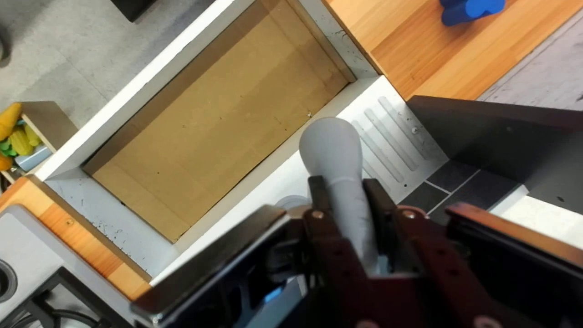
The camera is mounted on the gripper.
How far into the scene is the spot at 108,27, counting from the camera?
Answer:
Approximately 33.7 in.
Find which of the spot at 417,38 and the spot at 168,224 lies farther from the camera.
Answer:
The spot at 168,224 is deeper.
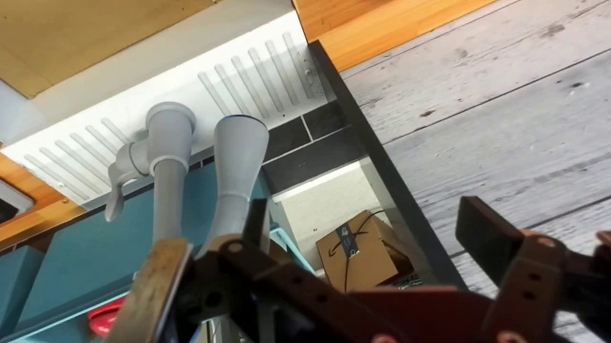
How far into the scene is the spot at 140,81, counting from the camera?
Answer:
Approximately 13.0 in.
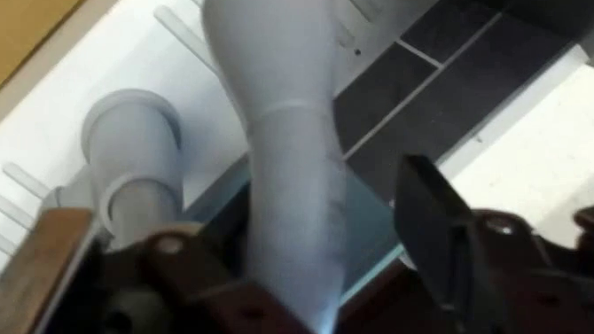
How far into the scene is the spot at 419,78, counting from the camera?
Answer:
Approximately 11.5 in.
